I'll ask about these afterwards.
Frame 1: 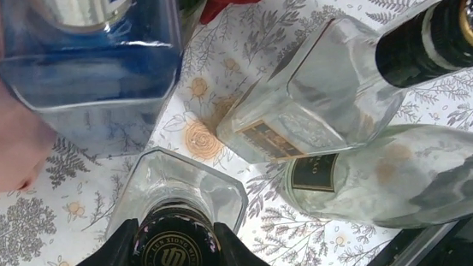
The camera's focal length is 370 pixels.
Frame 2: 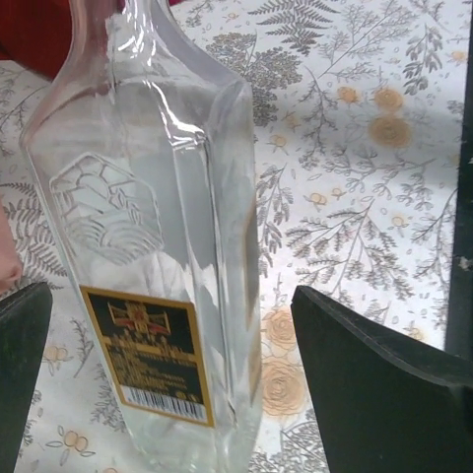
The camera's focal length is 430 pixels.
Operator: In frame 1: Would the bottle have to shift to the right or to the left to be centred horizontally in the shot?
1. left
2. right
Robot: 2
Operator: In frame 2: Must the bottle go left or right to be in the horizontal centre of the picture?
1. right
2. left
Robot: 1
